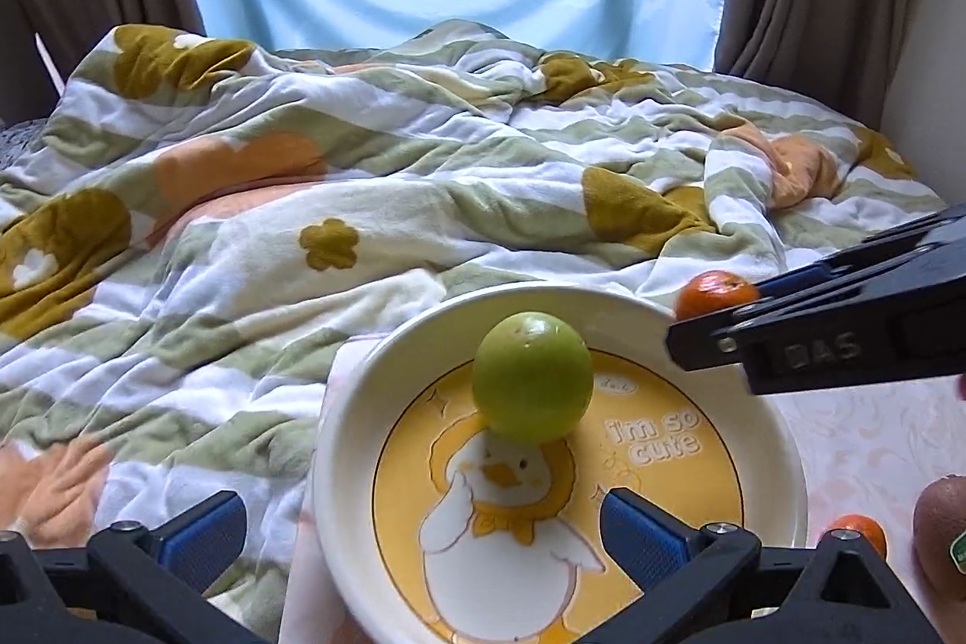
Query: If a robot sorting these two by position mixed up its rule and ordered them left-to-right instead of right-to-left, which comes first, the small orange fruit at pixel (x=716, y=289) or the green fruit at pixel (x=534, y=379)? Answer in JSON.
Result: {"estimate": "the green fruit"}
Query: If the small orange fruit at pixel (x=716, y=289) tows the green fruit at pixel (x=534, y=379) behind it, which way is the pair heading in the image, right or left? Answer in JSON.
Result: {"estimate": "right"}
